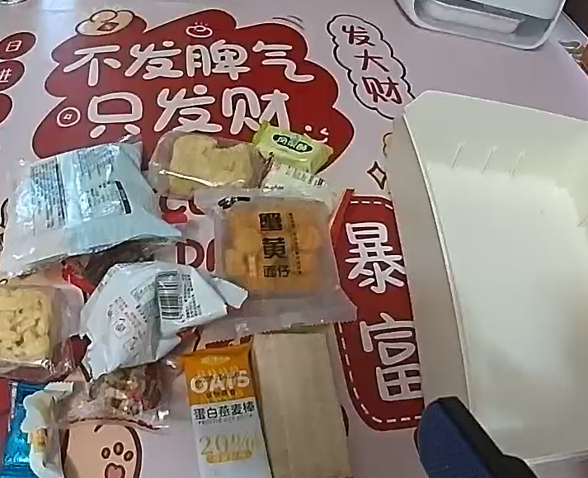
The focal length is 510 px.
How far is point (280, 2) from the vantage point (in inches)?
25.69

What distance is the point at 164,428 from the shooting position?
312 mm

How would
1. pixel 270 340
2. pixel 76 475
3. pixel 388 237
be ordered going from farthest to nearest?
pixel 388 237
pixel 270 340
pixel 76 475

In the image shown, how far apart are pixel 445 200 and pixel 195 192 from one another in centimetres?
23.4

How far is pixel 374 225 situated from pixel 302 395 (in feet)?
0.567

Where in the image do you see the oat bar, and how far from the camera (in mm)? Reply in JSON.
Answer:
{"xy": [232, 434], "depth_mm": 301}

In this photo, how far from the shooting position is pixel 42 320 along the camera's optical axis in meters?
0.311

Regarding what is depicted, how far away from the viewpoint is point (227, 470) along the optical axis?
0.286 metres

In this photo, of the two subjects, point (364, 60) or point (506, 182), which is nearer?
point (506, 182)

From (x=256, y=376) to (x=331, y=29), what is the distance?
0.473 meters

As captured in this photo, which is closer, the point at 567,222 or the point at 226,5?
the point at 567,222

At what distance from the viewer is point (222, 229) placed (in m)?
0.368

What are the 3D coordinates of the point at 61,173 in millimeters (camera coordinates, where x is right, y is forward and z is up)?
(-188, 381, 55)

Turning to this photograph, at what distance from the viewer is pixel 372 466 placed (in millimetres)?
319

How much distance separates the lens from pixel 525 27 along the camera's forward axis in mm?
661

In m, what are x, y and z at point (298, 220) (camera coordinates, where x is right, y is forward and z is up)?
(0.004, 0.377, 0.013)

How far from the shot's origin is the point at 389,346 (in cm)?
37.5

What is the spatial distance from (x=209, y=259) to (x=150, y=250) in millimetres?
48
